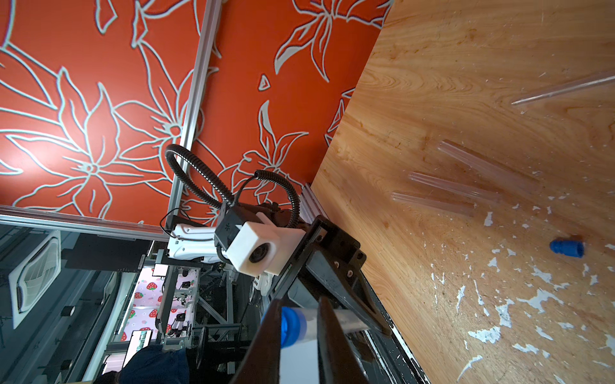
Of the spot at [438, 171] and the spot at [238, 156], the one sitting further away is the spot at [238, 156].
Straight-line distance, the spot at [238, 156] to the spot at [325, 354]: 68.1 centimeters.
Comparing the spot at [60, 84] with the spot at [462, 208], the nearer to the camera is the spot at [462, 208].
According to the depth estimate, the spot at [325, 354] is 6.8 centimeters from the camera.
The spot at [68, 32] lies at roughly 46.2 centimeters from the camera.
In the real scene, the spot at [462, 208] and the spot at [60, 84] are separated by 85.9 centimeters, point to point.
